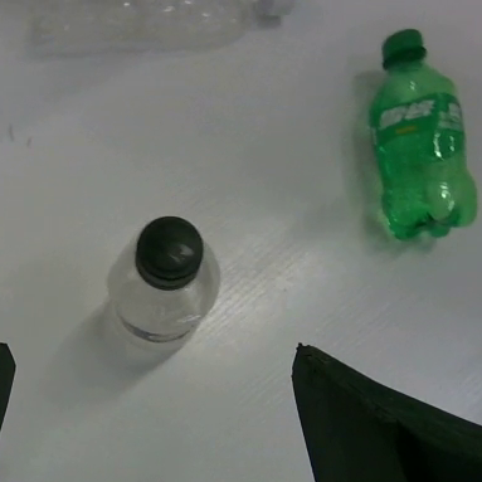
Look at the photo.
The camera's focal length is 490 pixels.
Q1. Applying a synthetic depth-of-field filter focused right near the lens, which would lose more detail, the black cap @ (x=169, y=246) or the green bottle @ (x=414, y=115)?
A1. the green bottle

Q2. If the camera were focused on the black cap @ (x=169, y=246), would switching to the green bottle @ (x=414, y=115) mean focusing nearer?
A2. no

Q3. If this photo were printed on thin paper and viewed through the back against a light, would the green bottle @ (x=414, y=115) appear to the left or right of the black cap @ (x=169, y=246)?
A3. left

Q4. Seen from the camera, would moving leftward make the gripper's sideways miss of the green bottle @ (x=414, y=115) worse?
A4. yes

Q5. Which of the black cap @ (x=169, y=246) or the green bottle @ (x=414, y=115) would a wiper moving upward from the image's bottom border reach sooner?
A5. the black cap

